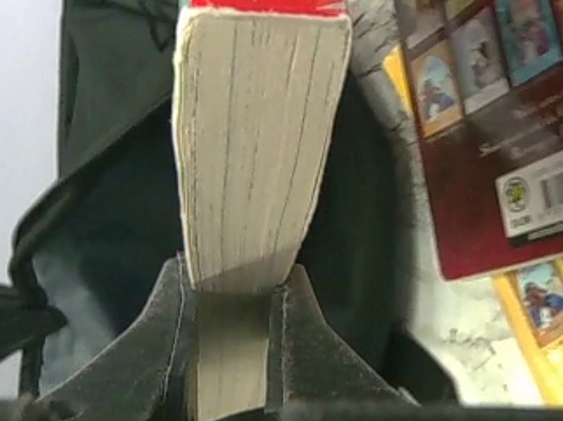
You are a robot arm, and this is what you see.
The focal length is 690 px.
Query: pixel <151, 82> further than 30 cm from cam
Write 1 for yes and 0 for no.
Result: 1
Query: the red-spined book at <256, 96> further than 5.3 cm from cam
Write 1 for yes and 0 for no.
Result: 1
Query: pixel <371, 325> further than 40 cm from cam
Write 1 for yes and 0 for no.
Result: 0
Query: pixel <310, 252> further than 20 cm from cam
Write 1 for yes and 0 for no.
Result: 1
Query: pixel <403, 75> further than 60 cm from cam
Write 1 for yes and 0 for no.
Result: 0
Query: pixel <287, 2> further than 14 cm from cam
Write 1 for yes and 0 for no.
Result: 0
